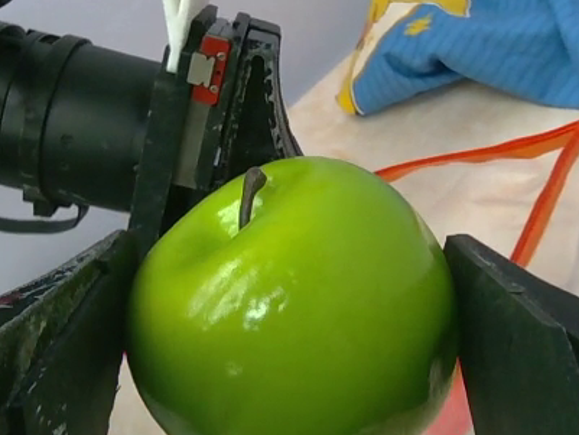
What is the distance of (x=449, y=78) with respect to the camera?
1.833 ft

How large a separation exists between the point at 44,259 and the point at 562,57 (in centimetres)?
63.4

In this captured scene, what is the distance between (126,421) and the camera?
53.1 centimetres

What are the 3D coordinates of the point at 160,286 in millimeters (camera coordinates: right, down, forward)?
(-26, 14, 119)

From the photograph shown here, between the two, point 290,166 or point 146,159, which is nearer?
point 290,166

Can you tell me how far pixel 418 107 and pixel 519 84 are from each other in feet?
0.390

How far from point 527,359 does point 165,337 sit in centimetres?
6.7

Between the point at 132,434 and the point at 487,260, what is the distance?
469 millimetres

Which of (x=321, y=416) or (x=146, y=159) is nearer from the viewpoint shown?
(x=321, y=416)

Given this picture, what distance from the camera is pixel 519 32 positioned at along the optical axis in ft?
1.621

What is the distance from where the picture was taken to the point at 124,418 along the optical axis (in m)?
0.534

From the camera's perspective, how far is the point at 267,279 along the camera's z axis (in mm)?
109

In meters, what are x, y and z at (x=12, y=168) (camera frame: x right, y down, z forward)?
(-0.091, -0.016, 0.189)

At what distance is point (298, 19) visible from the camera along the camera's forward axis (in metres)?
0.744

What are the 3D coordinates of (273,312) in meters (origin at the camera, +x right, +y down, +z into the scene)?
(-0.003, 0.017, 0.106)

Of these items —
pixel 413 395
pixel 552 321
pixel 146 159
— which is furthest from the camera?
pixel 146 159

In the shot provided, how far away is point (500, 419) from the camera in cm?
11.4

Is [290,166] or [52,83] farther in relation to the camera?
[52,83]

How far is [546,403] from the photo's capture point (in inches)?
3.66

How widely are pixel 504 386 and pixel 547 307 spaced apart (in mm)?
22

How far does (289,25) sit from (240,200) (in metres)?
0.665

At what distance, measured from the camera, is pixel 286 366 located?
10.4cm

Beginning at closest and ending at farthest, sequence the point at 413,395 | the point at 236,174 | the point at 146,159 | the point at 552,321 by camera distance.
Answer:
the point at 552,321 < the point at 413,395 < the point at 146,159 < the point at 236,174
